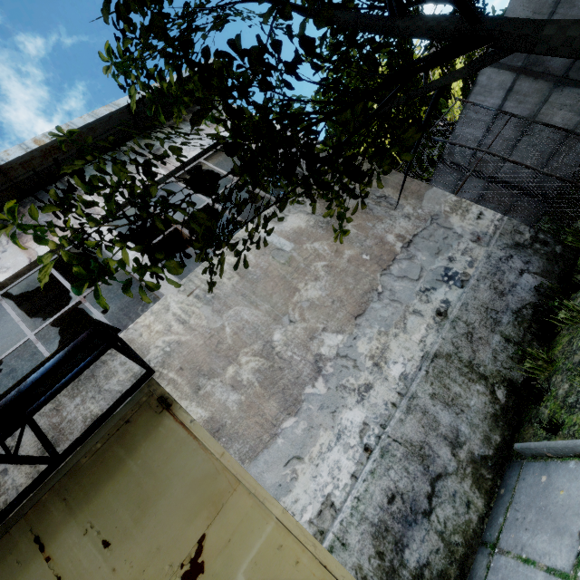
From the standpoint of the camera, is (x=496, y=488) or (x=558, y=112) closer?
(x=496, y=488)

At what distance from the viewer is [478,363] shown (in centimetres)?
426

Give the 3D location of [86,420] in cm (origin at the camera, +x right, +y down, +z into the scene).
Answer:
(-281, 179, 400)

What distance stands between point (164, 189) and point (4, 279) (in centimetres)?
491

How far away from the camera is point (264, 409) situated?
4012 mm

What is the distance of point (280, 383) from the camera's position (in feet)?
13.7

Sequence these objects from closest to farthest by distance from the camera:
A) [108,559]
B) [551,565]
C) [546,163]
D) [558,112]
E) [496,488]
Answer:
[551,565], [108,559], [496,488], [558,112], [546,163]

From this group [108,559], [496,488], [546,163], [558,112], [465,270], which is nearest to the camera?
[108,559]

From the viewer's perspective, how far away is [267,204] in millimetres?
3350

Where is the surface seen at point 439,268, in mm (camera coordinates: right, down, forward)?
(2661, -380, 5176)

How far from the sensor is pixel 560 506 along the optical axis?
2580 millimetres

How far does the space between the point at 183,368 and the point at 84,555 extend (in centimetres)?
221

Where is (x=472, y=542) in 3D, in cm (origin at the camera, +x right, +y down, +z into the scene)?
(203, 280, 322)

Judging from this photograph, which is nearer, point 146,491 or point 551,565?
point 551,565

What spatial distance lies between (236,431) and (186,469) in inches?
28.9

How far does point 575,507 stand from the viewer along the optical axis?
2449mm

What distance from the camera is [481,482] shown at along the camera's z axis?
138 inches

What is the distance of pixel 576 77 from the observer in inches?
271

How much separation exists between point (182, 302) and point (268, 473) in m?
2.93

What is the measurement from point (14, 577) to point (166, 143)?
8.14 metres

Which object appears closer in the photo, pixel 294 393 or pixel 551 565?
pixel 551 565

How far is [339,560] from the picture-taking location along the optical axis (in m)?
3.17

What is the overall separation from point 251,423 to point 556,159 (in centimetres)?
1067
